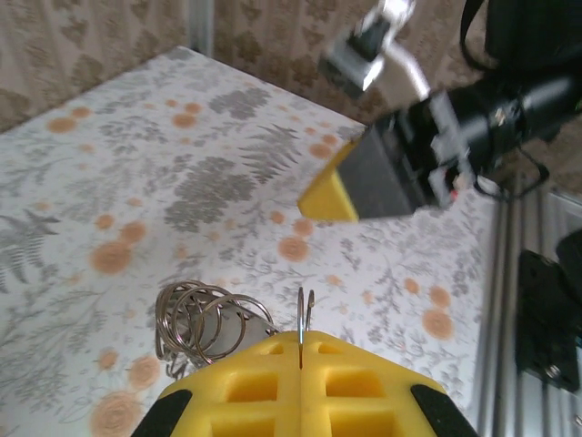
[request] whether pixel column 536, row 381 is farther from the viewer than pixel column 253, row 137
A. No B. Yes
[reply] A.
[request] How far into the scene is pixel column 457, row 215, counting from the camera?
A. 571 mm B. 1608 mm C. 2699 mm D. 958 mm
[reply] A.
[request] Depth estimate for pixel column 145, row 291, please.
A. 393 mm B. 1568 mm C. 785 mm D. 3129 mm
[reply] A.
